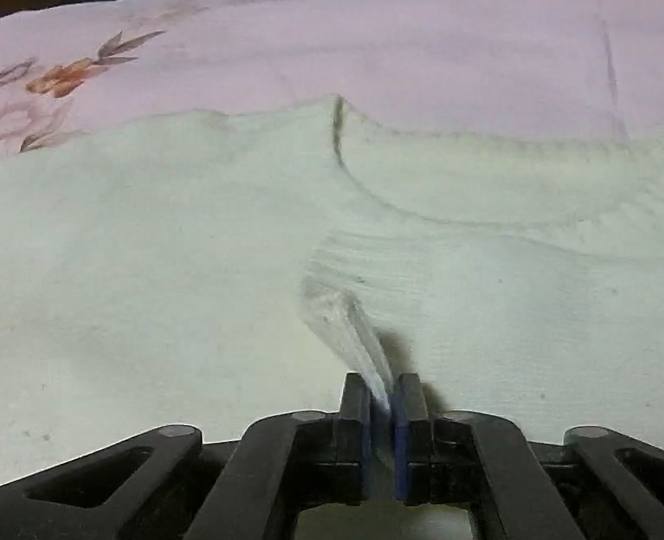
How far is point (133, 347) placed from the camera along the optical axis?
18.5cm

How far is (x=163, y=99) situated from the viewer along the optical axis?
0.304 m

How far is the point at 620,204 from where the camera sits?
197mm

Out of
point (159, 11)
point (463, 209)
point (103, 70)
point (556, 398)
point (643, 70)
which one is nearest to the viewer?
point (556, 398)

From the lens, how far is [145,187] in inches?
9.80

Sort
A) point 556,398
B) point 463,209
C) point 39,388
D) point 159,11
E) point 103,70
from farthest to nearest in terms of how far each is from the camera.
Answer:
point 159,11 → point 103,70 → point 463,209 → point 39,388 → point 556,398

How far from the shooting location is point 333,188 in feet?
0.745

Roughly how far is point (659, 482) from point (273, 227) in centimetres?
16.5

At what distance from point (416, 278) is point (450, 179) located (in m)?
0.055

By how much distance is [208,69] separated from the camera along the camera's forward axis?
0.320 m

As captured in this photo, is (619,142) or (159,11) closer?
(619,142)

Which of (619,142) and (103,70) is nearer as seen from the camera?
(619,142)

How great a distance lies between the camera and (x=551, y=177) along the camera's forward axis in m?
0.215

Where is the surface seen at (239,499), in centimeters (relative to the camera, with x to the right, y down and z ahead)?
(-1.2, 2.9, 7.3)

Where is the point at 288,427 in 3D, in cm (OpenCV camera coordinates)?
(-0.7, 2.6, 9.7)

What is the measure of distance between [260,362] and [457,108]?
0.152m

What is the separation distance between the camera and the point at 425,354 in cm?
16.6

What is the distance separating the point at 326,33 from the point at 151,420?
0.253 metres

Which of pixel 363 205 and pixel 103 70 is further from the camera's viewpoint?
pixel 103 70

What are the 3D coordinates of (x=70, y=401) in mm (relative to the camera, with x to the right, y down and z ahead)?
(-81, 41, 172)

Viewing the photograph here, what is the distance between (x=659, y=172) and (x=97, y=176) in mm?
241

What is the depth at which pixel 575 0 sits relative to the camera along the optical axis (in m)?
0.335

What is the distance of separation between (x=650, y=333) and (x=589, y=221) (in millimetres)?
51
